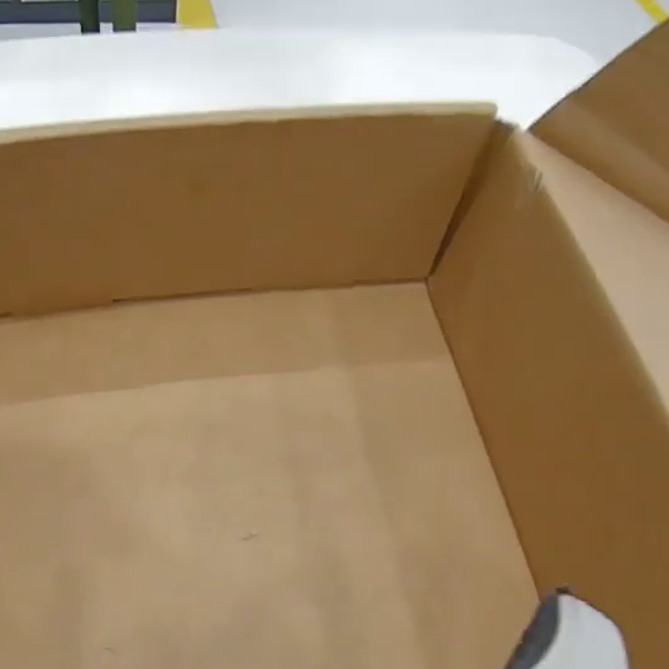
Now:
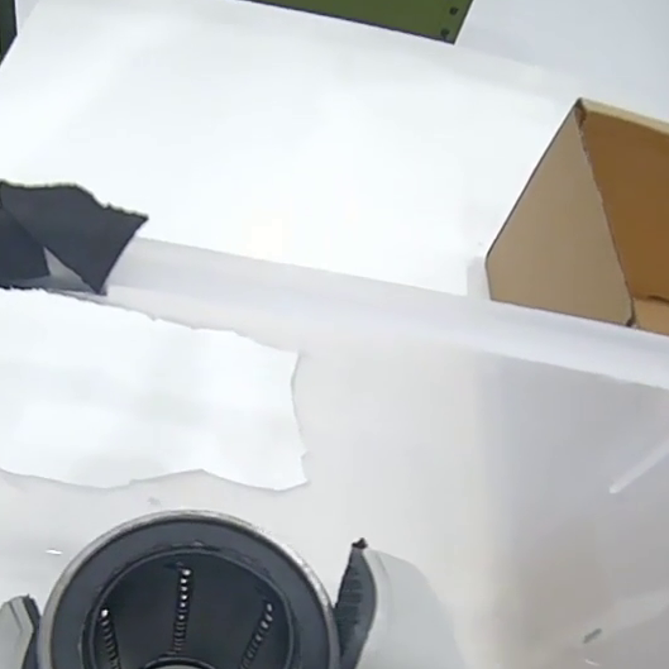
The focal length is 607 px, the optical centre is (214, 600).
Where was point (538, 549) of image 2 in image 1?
out of view
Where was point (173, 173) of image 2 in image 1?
out of view
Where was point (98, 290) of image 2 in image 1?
out of view
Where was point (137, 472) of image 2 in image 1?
out of view
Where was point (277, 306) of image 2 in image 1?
out of view
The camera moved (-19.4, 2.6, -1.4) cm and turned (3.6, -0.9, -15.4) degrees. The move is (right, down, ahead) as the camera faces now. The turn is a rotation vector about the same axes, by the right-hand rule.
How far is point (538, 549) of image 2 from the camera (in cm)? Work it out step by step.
Same point in image 1: out of view, so can't triangulate
Depth by eye: about 14.2 cm
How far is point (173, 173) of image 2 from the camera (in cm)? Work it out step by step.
Same point in image 1: out of view, so can't triangulate
Depth by eye: about 25.8 cm
